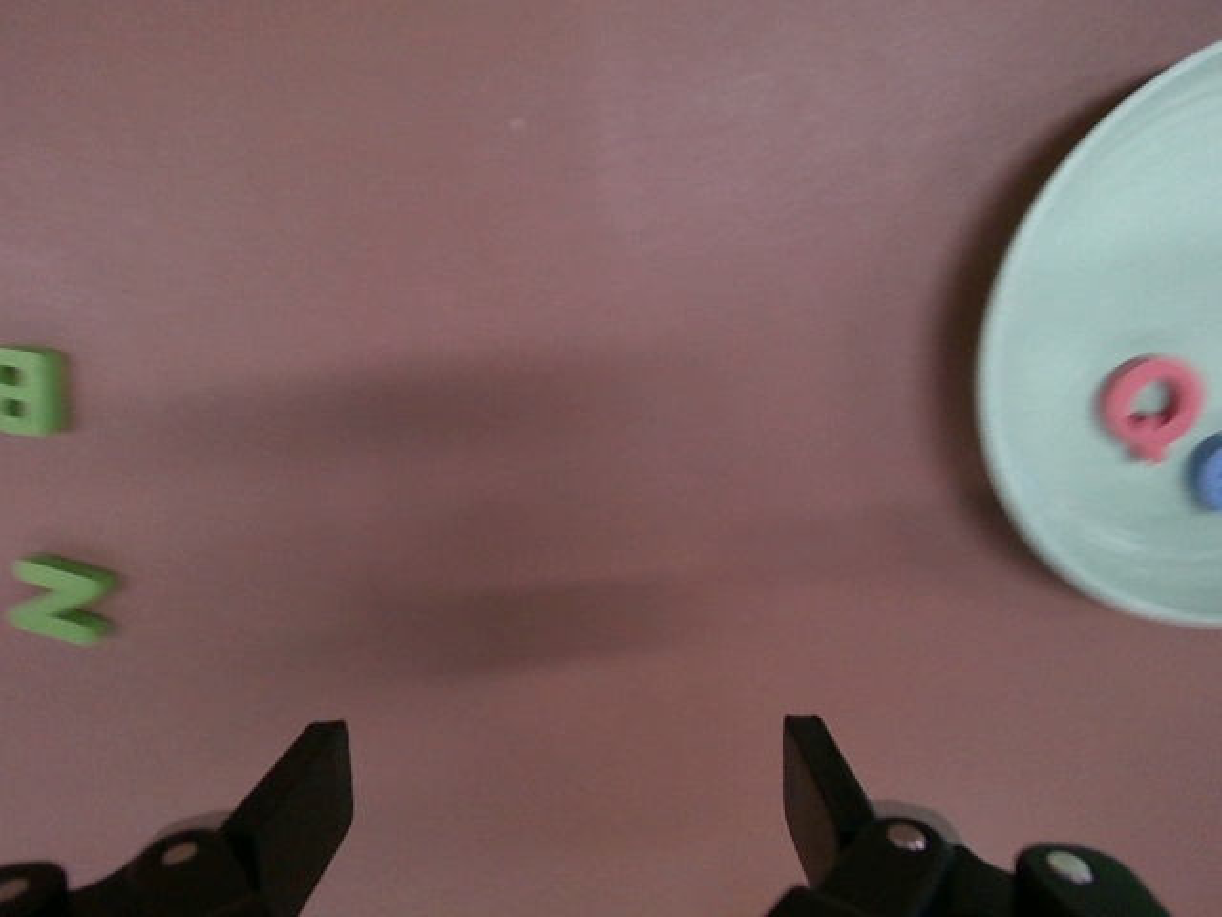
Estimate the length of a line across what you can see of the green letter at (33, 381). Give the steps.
True size: about 3.1 cm
Edge pixels: (33, 348), (33, 434)
Size in pixels = 434 - 348 = 86 px
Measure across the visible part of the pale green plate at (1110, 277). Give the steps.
True size: about 16.0 cm
Edge pixels: (1099, 123), (1099, 598)
Size in pixels = 598 - 123 = 475 px
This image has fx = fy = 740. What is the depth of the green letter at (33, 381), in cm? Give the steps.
Distance = focal length * true size / size in pixels = 740 * 3.1 / 86 = 26.7 cm
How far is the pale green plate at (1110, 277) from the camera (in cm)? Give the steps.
Distance = focal length * true size / size in pixels = 740 * 16.0 / 475 = 24.9 cm
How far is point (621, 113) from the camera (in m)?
0.245
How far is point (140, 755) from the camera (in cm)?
30.4
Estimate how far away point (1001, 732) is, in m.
0.305
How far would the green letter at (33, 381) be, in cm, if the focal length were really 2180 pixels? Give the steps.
Distance = focal length * true size / size in pixels = 2180 * 3.1 / 86 = 78.6 cm
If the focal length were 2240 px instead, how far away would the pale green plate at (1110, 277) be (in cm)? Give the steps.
Distance = focal length * true size / size in pixels = 2240 * 16.0 / 475 = 75.5 cm
